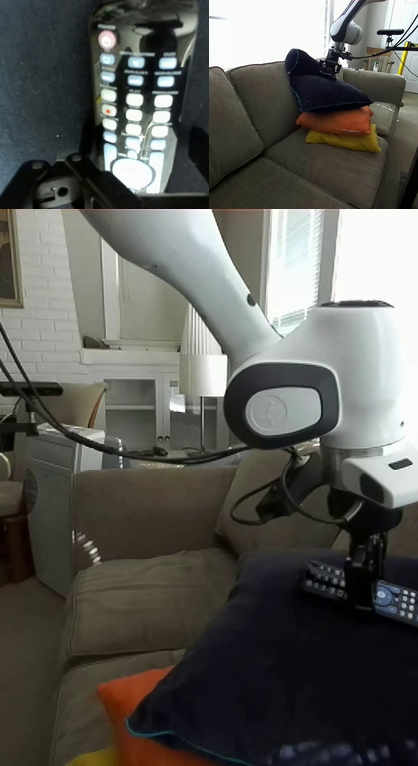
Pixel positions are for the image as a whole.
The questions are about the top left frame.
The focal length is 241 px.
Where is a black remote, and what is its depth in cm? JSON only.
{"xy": [140, 98], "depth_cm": 12.1}
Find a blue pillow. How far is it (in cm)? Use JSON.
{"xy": [18, 72], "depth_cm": 13.9}
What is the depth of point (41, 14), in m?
0.12
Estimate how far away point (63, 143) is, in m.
0.16
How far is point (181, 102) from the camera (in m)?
0.12
